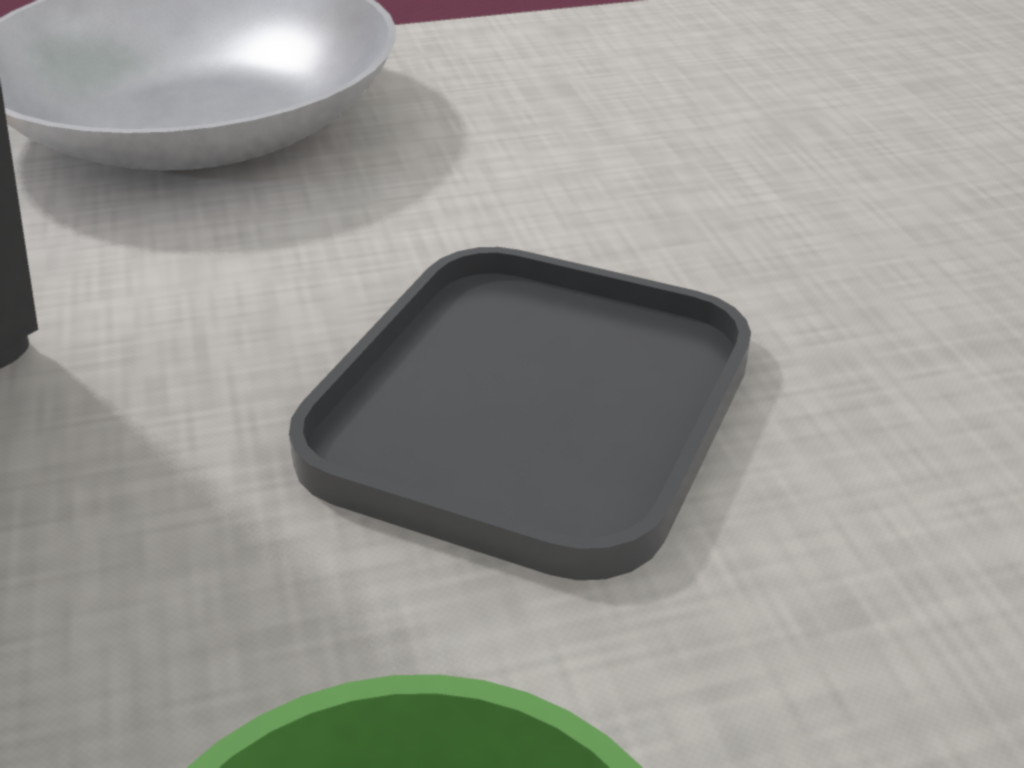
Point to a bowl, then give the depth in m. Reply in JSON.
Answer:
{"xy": [186, 75], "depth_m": 0.537}

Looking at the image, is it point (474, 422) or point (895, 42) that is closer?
point (474, 422)

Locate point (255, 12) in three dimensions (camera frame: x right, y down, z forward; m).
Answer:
(-0.118, -0.171, 0.549)

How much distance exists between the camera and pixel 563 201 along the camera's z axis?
1.488 feet

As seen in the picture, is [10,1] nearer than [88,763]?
No

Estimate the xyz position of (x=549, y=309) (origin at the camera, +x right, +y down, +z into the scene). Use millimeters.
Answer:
(12, -24, 390)

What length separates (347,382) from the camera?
0.353m

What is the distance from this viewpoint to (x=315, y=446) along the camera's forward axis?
33.5cm

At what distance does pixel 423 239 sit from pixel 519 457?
0.128 meters

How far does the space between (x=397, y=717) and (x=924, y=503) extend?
0.211 meters

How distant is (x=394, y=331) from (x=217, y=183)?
0.442 feet

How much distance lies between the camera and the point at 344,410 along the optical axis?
348 millimetres

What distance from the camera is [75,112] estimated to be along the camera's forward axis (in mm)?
501

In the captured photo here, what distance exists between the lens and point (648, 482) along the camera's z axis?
0.323m

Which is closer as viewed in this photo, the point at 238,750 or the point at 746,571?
the point at 238,750

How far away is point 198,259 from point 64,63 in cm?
16.0

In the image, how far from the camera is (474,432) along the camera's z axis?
34.0 centimetres

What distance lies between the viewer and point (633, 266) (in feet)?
1.367
